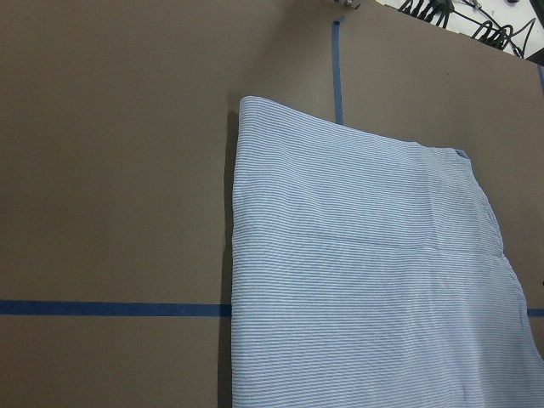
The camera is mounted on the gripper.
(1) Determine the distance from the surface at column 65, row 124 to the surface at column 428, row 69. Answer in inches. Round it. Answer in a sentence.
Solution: The straight-line distance between the surface at column 65, row 124 and the surface at column 428, row 69 is 18 inches.
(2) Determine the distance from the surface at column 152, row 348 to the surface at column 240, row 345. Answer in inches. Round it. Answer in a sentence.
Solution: The straight-line distance between the surface at column 152, row 348 and the surface at column 240, row 345 is 3 inches.
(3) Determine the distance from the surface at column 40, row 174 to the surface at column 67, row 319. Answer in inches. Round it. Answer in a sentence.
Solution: The straight-line distance between the surface at column 40, row 174 and the surface at column 67, row 319 is 4 inches.
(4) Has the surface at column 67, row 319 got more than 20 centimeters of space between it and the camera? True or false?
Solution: true
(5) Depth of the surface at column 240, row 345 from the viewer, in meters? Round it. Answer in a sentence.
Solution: The range from the camera to the surface at column 240, row 345 is 0.32 meters.
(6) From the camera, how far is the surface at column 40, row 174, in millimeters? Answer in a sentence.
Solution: The surface at column 40, row 174 appears at a camera distance of 307 millimeters.
